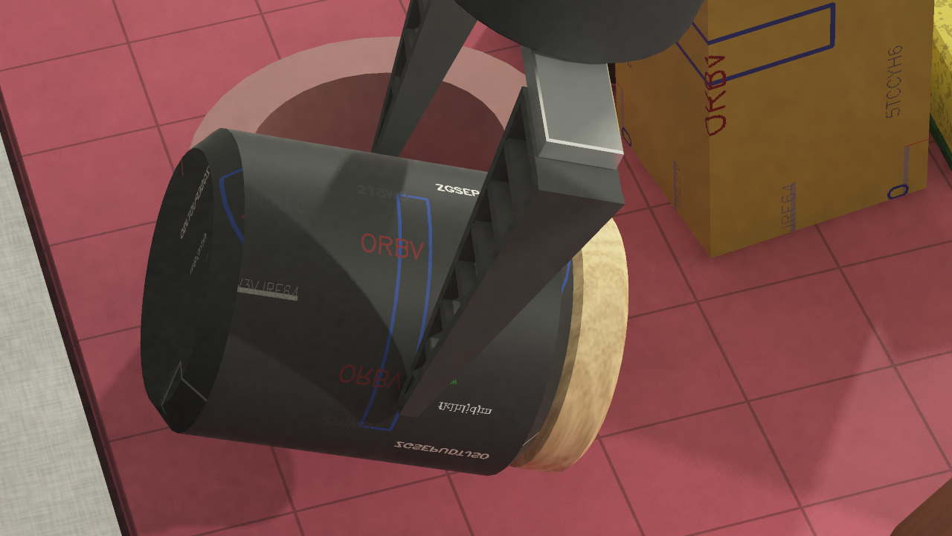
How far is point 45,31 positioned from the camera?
3.819 feet

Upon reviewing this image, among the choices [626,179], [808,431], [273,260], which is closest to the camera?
[273,260]

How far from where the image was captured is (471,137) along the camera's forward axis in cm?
106.6

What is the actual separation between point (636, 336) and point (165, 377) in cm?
19.4

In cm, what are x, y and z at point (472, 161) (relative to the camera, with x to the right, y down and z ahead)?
(-0.1, -3.2, 107.2)

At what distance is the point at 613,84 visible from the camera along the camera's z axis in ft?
3.68

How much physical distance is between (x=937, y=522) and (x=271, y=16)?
449 millimetres

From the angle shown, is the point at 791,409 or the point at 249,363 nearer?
the point at 249,363

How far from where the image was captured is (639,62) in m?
1.07

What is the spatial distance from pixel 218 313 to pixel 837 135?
0.844 ft

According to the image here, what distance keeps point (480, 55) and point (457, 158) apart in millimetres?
32

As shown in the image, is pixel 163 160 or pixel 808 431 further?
pixel 163 160

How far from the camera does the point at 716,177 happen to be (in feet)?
3.43

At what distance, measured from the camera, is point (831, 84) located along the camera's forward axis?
104.0 cm

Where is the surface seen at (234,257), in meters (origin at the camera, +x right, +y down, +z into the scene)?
(-0.058, -0.003, 0.865)

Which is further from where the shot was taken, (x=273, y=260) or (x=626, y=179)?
(x=626, y=179)

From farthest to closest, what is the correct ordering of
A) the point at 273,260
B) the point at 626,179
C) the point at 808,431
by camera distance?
1. the point at 626,179
2. the point at 808,431
3. the point at 273,260

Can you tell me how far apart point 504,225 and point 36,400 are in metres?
1.33

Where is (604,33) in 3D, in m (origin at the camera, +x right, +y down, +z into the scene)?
(0.029, -0.052, 0.800)

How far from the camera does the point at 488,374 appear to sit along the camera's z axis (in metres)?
0.89

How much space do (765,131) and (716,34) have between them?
0.04 metres

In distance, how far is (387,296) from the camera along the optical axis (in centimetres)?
87.6

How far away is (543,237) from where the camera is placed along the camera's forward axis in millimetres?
803
